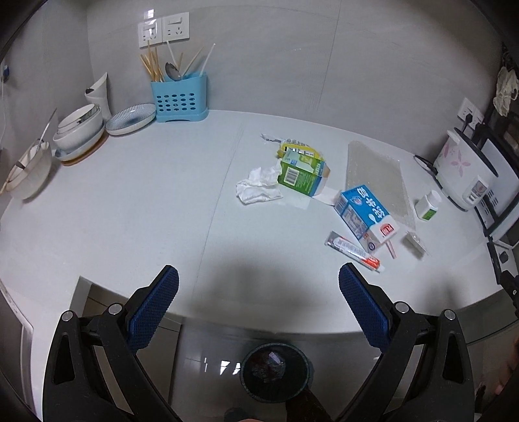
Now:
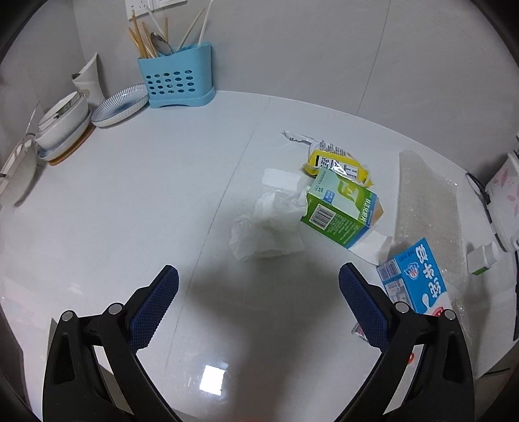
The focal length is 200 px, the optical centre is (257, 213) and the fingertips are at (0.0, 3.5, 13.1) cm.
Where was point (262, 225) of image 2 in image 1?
[254, 184]
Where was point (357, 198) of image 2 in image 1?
[311, 163]
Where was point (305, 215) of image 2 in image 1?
[280, 174]
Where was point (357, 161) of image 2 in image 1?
[313, 149]
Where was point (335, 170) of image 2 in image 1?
[297, 152]
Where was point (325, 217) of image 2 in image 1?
[293, 176]
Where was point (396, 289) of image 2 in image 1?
[349, 214]
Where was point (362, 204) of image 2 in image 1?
[315, 166]
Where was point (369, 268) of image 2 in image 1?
[328, 208]
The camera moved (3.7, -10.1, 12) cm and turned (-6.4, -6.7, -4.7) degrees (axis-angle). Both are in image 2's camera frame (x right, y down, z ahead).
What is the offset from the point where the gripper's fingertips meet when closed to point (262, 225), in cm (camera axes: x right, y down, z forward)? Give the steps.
Same point in image 1: (254, 184)
Lens distortion: small
Without the rotation = (254, 184) rotated by (6.4, 6.7, 4.7) degrees = (281, 161)
Disparity in y = 161 - 225 = -64 px
Pixels from centre = 161 - 213 = -52 px
Depth = (focal length · move down - pixels from centre · move ahead) / disparity = (200 · (-10.1) - (-52) · 12) / (-64) = (-2020 - (-624)) / (-64) = -1396 / (-64) = 21.8 cm
Right of the camera = (x - centre x) · depth / focal length = (262 - 257) · 21.8 / 200 = 0.5 cm
Down from the camera = (y - centre y) · depth / focal length = (225 - 213) · 21.8 / 200 = 1.3 cm
From the fingertips = (right, down, depth) - fingertips = (0.5, 1.3, 21.8) - (0.0, 3.5, 13.1) = (0.5, -2.2, 8.7) cm
Would closing now pinch that exact spot? no
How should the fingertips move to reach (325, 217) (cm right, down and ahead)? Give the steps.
Same point in image 1: (293, 176)
Lens distortion: small
Without the rotation = (293, 176) rotated by (6.4, 6.7, 4.7) degrees = (323, 155)
Disparity in y = 155 - 217 = -62 px
Pixels from centre = 155 - 213 = -58 px
Depth = (focal length · move down - pixels from centre · move ahead) / disparity = (200 · (-10.1) - (-58) · 12) / (-62) = (-2020 - (-696)) / (-62) = -1324 / (-62) = 21.4 cm
Right of the camera ≈ 7.5 cm
Down from the camera ≈ 0.5 cm
From the fingertips = (right, down, depth) - fingertips = (7.5, 0.5, 21.4) - (0.0, 3.5, 13.1) = (7.5, -3.0, 8.3) cm
Would closing now pinch that exact spot? no
